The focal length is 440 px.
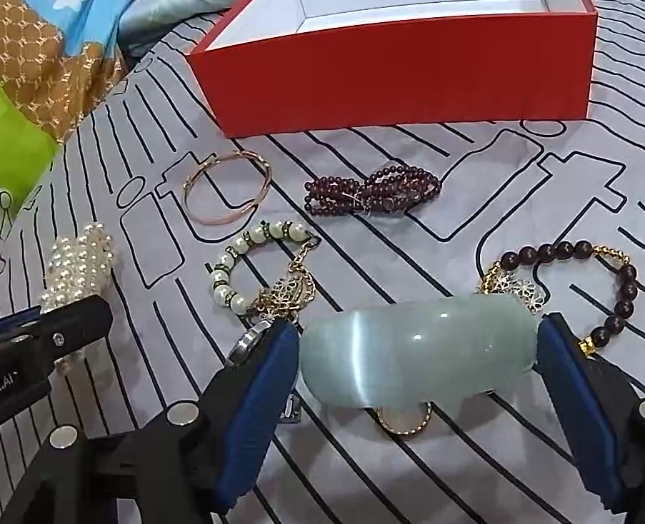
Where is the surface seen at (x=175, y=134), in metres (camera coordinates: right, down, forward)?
(-0.116, -0.093, 0.318)

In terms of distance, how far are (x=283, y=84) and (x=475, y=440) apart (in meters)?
0.21

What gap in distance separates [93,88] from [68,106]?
4.0 centimetres

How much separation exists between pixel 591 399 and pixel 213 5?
538mm

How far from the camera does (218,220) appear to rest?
0.25 metres

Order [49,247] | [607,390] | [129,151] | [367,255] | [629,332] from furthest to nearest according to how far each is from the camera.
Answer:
1. [129,151]
2. [49,247]
3. [367,255]
4. [629,332]
5. [607,390]

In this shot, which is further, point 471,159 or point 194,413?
point 471,159

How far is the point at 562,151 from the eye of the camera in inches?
7.74

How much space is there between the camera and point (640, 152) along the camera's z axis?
0.18m

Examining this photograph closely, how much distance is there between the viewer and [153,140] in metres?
0.32

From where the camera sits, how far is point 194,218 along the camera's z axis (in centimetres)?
25.3

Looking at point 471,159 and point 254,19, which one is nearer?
point 471,159

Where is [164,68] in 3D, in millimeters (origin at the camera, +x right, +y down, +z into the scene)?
(-170, -188, 404)

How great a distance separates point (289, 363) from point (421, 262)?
10.1 centimetres

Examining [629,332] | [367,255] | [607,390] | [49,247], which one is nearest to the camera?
[607,390]

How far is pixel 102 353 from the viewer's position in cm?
22.0

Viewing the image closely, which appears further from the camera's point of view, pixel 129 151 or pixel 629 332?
pixel 129 151

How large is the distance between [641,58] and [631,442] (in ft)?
0.92

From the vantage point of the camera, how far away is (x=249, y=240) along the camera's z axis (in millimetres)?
225

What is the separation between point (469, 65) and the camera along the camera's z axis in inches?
7.79

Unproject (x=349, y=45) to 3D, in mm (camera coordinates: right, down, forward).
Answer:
(10, -110, 207)

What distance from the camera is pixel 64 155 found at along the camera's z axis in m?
0.37

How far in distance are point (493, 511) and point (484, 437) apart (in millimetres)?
28
